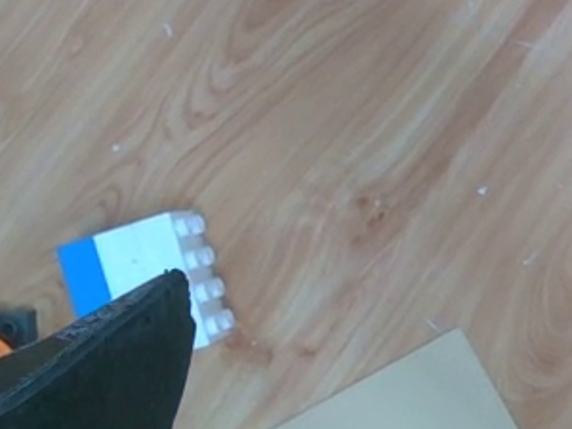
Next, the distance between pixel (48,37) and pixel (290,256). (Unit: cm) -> 16.6 centimeters
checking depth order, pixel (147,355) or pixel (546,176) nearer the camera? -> pixel (147,355)
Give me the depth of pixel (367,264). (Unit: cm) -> 40.1 centimeters
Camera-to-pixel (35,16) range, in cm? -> 44.1 centimeters
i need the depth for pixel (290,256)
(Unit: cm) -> 41.1 centimeters
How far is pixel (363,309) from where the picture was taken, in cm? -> 40.2 centimeters
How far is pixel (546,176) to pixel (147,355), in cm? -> 28.8 centimeters
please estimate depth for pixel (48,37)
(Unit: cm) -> 43.9 centimeters
